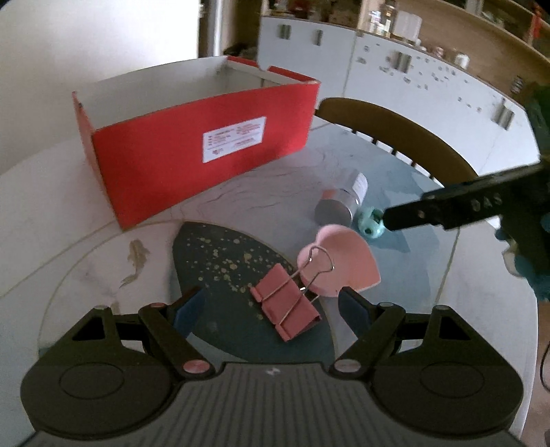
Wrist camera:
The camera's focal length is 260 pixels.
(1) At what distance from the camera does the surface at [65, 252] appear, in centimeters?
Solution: About 19.0 cm.
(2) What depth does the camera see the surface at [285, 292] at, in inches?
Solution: About 7.0 in.
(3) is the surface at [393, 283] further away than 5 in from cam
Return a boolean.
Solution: True
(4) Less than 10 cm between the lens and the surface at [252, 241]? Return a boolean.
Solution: False
